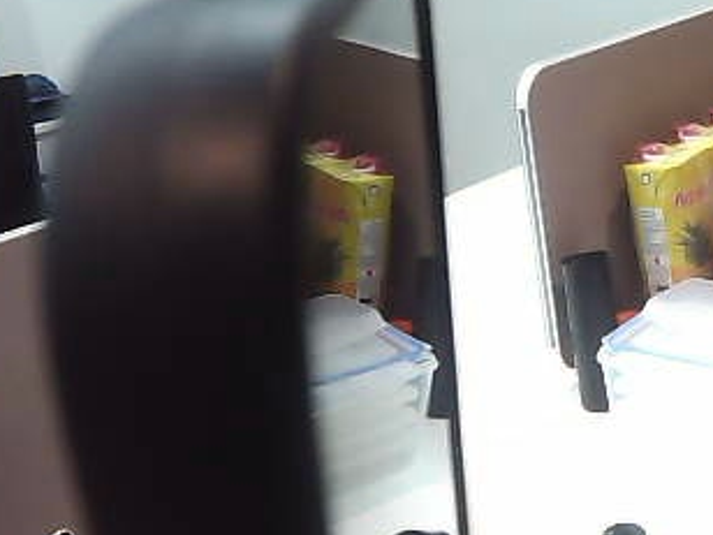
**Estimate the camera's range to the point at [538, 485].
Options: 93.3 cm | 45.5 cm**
93.3 cm

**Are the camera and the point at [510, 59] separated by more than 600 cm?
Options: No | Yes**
No

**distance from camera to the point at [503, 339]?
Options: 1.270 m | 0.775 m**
1.270 m

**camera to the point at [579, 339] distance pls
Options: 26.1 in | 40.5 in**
40.5 in

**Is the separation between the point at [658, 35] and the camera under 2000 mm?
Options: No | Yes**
Yes

